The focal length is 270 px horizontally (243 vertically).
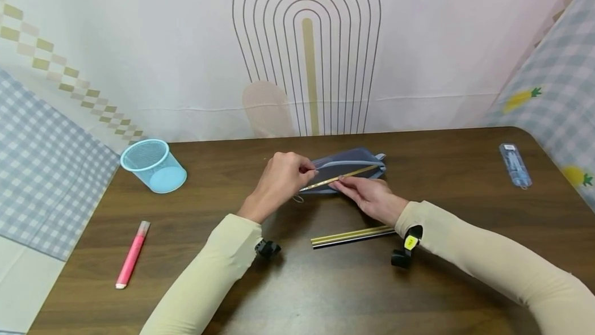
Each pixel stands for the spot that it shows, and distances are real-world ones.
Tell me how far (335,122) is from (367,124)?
3.08 inches

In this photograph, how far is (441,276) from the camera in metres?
0.432

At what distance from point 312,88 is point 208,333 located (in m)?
0.514

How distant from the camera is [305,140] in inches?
26.83

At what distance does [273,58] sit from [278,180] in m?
0.262

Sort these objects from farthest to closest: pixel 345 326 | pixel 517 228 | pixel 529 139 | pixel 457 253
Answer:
pixel 529 139
pixel 517 228
pixel 345 326
pixel 457 253

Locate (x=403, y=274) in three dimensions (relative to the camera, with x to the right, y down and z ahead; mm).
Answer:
(179, 200, 446)

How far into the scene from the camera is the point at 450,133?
0.647 m

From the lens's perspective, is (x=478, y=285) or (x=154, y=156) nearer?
(x=478, y=285)

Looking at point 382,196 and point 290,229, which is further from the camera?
point 290,229

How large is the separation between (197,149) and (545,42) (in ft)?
2.481

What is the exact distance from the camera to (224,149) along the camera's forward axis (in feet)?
2.227

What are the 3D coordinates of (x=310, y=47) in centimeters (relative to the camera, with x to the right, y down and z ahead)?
(2.4, -23.9, 48.9)

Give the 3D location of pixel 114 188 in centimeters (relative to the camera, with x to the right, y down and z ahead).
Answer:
(-40.4, 5.2, 63.2)

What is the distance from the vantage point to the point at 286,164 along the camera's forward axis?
1.442 ft

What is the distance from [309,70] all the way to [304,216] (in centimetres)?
31.9

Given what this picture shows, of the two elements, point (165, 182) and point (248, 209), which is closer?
point (248, 209)

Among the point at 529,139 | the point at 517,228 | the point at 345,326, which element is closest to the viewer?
the point at 345,326

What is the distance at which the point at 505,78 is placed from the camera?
53.4 cm

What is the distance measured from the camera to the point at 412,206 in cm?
40.4

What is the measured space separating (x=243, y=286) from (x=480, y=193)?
499 mm

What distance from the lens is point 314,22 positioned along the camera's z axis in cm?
45.0

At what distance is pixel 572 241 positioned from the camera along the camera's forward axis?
45.5 cm
